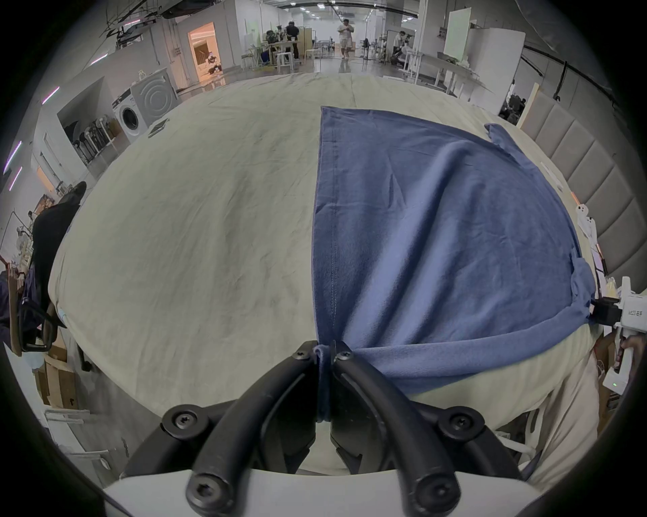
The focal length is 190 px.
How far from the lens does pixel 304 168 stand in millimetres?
224

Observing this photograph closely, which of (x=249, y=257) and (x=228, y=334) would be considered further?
(x=249, y=257)

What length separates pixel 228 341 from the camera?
136 millimetres

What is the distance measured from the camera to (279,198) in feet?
0.657

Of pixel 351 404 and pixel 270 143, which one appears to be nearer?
pixel 351 404

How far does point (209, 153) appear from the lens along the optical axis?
260 mm

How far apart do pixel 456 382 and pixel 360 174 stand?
244 millimetres

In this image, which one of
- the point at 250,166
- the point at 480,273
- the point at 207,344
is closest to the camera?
the point at 207,344

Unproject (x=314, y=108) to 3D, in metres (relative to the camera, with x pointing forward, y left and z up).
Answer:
(0.330, 0.021, 0.325)

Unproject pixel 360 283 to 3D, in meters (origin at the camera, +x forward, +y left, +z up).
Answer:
(0.153, -0.029, -0.020)

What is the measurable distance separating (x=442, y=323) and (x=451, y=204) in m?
0.147

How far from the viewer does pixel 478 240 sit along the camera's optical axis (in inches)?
6.71

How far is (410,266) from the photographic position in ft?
0.526

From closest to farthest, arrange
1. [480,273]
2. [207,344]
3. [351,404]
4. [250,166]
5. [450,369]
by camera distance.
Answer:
[351,404] < [450,369] < [207,344] < [480,273] < [250,166]

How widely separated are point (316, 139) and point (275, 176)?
106 millimetres

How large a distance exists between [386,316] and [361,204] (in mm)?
115

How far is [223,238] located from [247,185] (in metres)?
0.078

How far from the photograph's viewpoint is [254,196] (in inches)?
7.98

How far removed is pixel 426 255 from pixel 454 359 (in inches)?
3.86

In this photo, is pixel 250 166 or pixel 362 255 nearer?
pixel 362 255

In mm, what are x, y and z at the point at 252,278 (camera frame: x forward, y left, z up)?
(160, 62, -17)

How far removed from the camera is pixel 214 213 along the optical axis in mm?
194

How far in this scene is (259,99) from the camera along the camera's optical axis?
39.2cm
